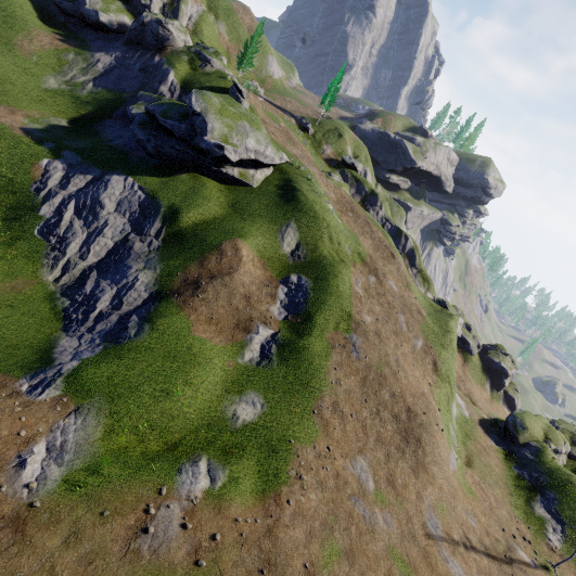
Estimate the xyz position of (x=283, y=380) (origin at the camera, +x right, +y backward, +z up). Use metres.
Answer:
(-0.26, -24.09, -6.32)

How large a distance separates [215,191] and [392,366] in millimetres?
24036

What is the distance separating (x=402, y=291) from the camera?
38400mm

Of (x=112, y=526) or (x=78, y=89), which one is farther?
(x=78, y=89)

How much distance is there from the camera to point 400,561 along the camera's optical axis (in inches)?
702

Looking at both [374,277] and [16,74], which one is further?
[16,74]

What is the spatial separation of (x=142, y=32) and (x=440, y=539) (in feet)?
209

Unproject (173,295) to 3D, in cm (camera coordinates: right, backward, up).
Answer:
(-891, -2725, -55)

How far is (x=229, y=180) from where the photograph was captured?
3762 cm

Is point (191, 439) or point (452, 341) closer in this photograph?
point (191, 439)

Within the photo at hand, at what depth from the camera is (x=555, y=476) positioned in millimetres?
30174

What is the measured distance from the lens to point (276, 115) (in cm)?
5450

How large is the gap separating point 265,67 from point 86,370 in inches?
2687

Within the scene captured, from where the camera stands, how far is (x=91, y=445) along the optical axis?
17.2 metres

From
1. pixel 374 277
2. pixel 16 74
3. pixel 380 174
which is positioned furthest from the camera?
pixel 380 174

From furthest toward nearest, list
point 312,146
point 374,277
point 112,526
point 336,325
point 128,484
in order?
point 312,146 → point 374,277 → point 336,325 → point 128,484 → point 112,526

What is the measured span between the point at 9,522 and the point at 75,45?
186 feet

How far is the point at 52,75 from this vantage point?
43.3 metres

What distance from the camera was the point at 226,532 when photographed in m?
15.5

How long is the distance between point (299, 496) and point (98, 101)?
48.5 metres

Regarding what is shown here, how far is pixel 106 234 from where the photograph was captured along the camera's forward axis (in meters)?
31.0

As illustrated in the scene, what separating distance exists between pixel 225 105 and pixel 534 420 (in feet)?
155

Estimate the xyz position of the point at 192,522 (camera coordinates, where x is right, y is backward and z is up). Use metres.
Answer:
(-4.12, -15.38, -10.14)
